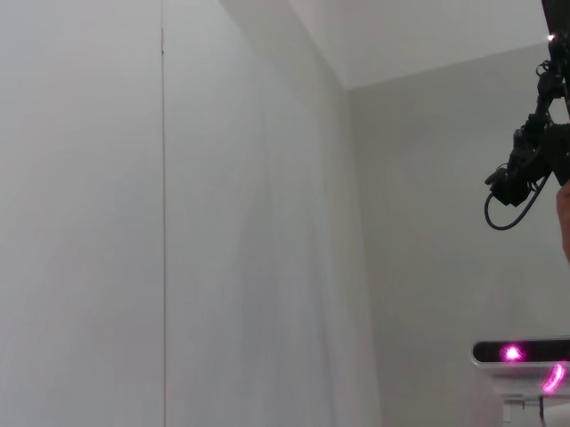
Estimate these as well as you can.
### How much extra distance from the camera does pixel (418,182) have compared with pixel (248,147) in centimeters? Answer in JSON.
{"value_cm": 65.9}

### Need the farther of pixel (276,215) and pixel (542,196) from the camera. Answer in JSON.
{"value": "pixel (542,196)"}

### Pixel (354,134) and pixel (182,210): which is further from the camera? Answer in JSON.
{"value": "pixel (354,134)"}

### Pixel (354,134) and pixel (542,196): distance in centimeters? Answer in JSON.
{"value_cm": 57.4}

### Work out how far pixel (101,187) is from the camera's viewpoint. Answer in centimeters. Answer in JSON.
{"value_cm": 59.2}

